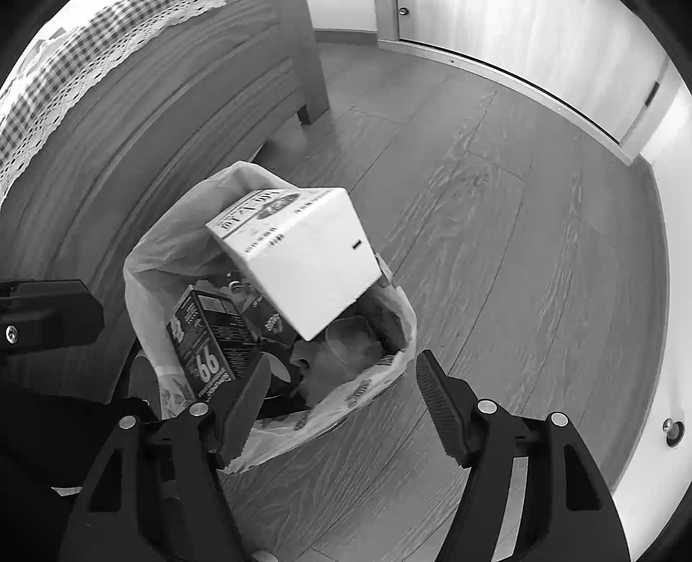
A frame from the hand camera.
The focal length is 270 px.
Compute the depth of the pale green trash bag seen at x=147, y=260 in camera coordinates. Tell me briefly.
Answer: 24.5 cm from the camera.
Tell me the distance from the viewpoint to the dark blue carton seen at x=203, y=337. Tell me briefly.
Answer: 21.0 cm from the camera.
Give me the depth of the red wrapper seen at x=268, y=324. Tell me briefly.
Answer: 24.3 cm or so.
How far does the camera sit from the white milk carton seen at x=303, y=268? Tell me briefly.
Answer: Looks like 15.0 cm.
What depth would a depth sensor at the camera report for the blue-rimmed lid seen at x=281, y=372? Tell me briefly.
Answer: Around 22.3 cm.
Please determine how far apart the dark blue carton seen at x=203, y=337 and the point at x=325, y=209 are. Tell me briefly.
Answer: I get 15.8 cm.
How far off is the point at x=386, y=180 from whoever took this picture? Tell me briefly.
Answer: It's 44.9 cm away.
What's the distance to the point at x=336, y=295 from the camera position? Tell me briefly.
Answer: Around 17.1 cm.
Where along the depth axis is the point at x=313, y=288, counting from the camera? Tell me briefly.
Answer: Depth: 15.8 cm.
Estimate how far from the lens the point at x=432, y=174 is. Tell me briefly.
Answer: The point at x=432, y=174 sits about 44.1 cm away.
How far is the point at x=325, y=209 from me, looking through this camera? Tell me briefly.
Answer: 14.5 cm.
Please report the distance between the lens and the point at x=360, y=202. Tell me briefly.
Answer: The camera is 44.2 cm from the point at x=360, y=202.
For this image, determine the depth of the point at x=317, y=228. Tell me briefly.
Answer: Somewhere near 14.6 cm.
